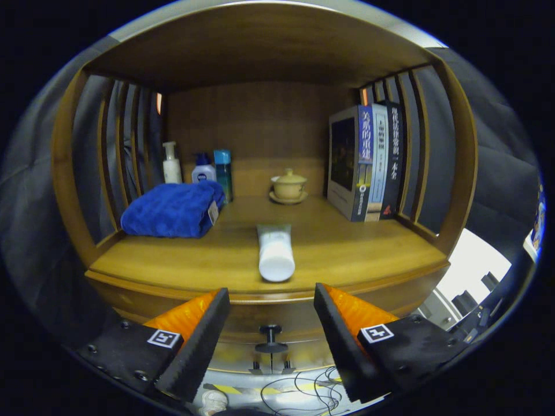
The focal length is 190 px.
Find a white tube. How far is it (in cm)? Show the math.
Location: (276, 253)
Opposite edges: (259, 254), (292, 252)
Apparent size = √((292 − 259)² + (254 − 252)²) = 33 px
Physical size ≈ 3.7 cm
Depth = focal length × physical size ÷ apparent size = 190 × 3.7 ÷ 33 = 21.3 cm
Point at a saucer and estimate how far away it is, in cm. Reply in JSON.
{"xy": [289, 201], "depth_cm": 45.8}
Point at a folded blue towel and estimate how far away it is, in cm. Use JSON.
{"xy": [171, 210], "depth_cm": 29.8}
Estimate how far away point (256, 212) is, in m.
0.425
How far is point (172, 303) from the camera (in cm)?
17.9
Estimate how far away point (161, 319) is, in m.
0.084
